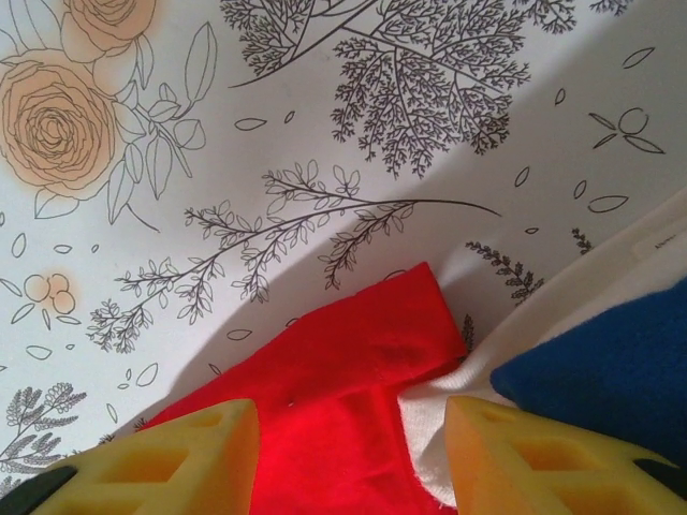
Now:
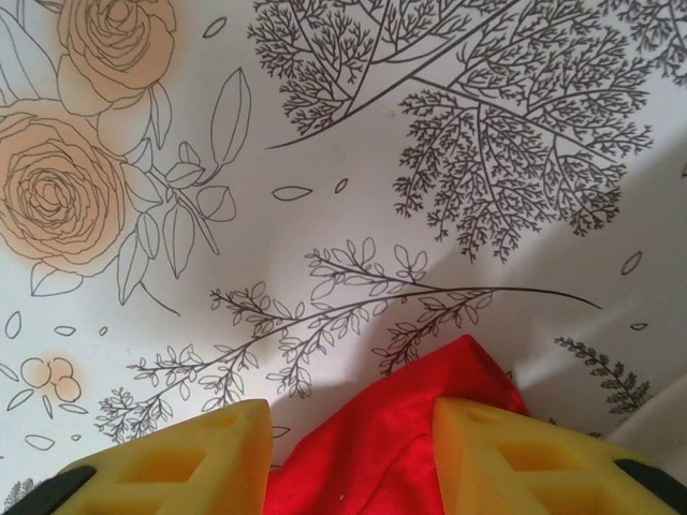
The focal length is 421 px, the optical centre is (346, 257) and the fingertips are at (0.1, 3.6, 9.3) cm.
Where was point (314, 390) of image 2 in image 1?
[271, 295]
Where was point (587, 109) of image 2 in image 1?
[479, 51]
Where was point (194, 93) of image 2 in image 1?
[172, 43]
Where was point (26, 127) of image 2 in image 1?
[34, 72]
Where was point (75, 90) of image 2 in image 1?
[75, 41]
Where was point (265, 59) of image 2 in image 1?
[228, 14]
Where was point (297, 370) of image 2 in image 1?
[257, 277]
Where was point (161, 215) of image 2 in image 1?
[145, 145]
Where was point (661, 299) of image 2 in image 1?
[547, 207]
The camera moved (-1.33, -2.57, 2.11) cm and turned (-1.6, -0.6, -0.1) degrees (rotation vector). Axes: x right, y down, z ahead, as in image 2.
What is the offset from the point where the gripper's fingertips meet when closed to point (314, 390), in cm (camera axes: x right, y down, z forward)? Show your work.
Match in image 1: (271, 295)
Lens distortion: small
With the camera's turn undone = (271, 295) rotated by (1.6, 0.6, 0.1) degrees = (276, 283)
Shift in y = 283 - 390 = -107 px
Pixels from centre = 283 - 257 = 26 px
Depth = (focal length × move down - pixels from centre × move ahead) / shift = (421 × (-2.57) - 26 × 2.11) / (-107) = (-1081.97 - 54.86) / (-107) = -1136.83 / (-107) = 10.6 cm
Right of the camera = (x - centre x) × depth / focal length = (314 - 346) × 10.6 / 421 = -0.8 cm
Down from the camera = (y - centre y) × depth / focal length = (390 - 257) × 10.6 / 421 = 3.3 cm
From the fingertips = (right, down, depth) - fingertips = (-0.8, 3.3, 10.6) - (0.1, 3.6, 9.3) = (-0.9, -0.3, 1.3) cm
Between the fingers? maybe
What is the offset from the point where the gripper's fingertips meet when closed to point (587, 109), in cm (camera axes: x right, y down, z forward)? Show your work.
Match in image 1: (479, 51)
Lens distortion: small
With the camera's turn undone = (479, 51) rotated by (1.6, 0.6, 0.1) degrees = (486, 36)
Shift in x = 486 - 587 = -101 px
Pixels from centre = 486 - 346 = 140 px
Depth = (focal length × move right - pixels from centre × move ahead) / shift = (421 × (-1.33) - 140 × 2.11) / (-101) = (-559.93 - 295.4) / (-101) = -855.33 / (-101) = 8.5 cm
Right of the camera = (x - centre x) × depth / focal length = (587 - 346) × 8.5 / 421 = 4.9 cm
Down from the camera = (y - centre y) × depth / focal length = (109 - 257) × 8.5 / 421 = -3.0 cm
From the fingertips = (right, down, depth) - fingertips = (4.9, -3.0, 8.5) - (0.1, 3.6, 9.3) = (4.8, -6.6, -0.8) cm
Between the fingers? no
